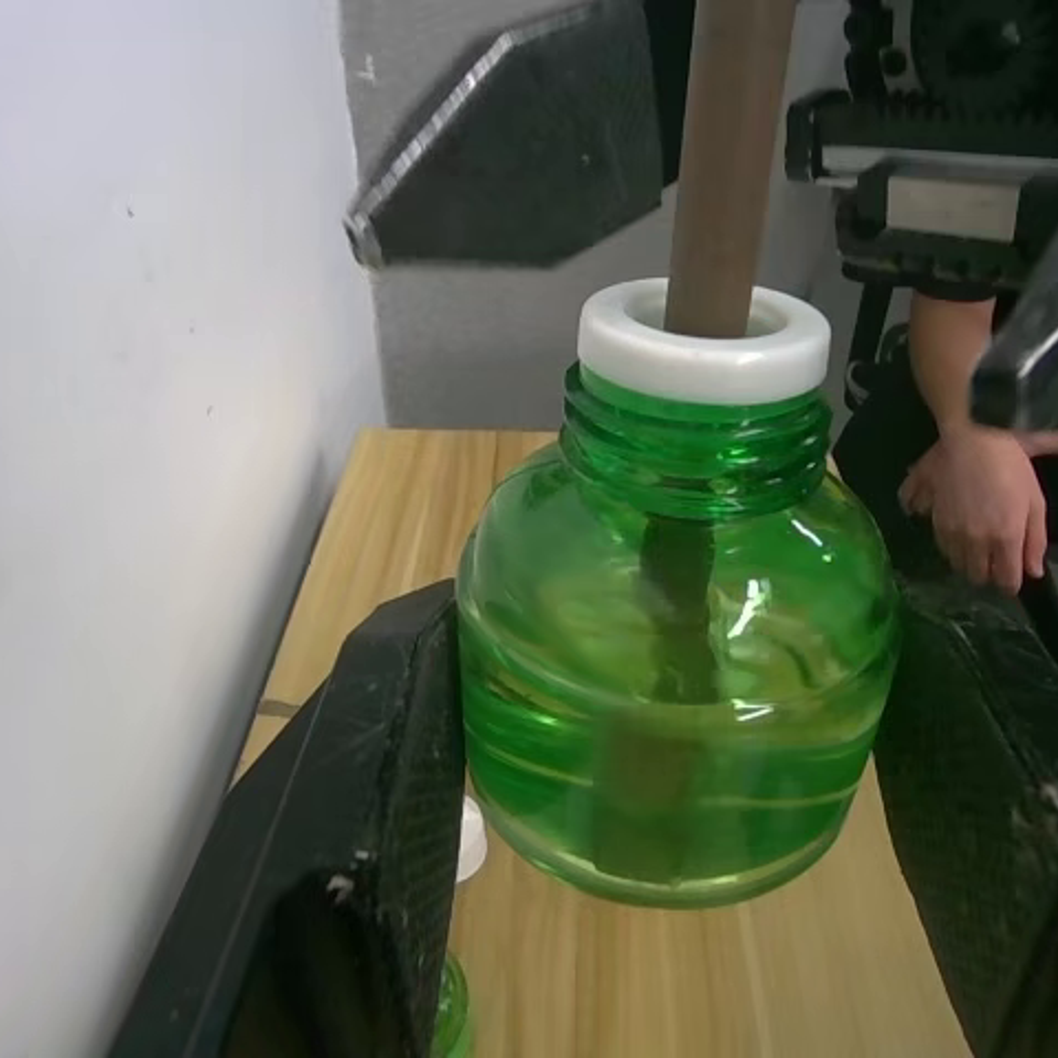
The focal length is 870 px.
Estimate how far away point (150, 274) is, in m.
0.319
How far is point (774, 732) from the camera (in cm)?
7.3
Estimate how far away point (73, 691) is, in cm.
26.5
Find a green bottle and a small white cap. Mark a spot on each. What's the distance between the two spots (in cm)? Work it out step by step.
Green bottle: pixel (677, 594), depth ≈ 7.2 cm
Small white cap: pixel (772, 364), depth ≈ 6.6 cm
Difference in the image plane ≈ 1.9 cm
Depth difference = 7.2 − 6.6 = 0.6 cm
Distance = √(difference in the image plane² + depth difference²) = √(1.9² + 0.6²) = 2.0 cm
